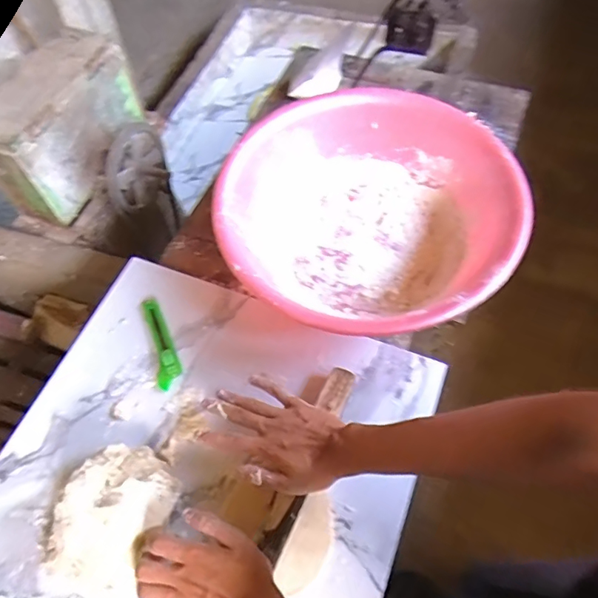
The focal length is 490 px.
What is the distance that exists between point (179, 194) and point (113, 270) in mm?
1035

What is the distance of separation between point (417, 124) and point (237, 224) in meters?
0.34

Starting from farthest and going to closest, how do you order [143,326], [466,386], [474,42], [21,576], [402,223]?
[474,42]
[466,386]
[402,223]
[143,326]
[21,576]

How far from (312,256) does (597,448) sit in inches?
18.89

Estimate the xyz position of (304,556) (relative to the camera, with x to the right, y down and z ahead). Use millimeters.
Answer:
(6, 285, 564)

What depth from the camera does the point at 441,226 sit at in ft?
2.54

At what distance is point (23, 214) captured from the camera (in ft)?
3.39

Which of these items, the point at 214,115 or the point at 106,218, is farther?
the point at 214,115

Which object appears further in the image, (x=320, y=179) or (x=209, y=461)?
(x=320, y=179)

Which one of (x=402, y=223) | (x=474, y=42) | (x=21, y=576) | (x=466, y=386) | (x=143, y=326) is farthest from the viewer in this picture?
(x=474, y=42)

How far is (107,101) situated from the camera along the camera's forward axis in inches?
41.29

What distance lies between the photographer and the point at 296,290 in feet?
2.41

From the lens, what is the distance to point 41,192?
37.06 inches

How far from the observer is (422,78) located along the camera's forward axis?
968 millimetres

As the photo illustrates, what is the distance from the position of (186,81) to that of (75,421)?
184.6cm

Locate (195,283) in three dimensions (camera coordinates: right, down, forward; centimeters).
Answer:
(-16.0, -2.4, 75.2)

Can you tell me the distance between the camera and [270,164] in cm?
75.8

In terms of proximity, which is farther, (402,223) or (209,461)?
(402,223)

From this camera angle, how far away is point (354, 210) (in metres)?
0.80

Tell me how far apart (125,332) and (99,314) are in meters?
0.07

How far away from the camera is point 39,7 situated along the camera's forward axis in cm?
156.7

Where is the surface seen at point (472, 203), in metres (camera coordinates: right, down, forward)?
(0.257, -0.143, 0.733)

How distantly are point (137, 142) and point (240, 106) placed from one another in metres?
1.37
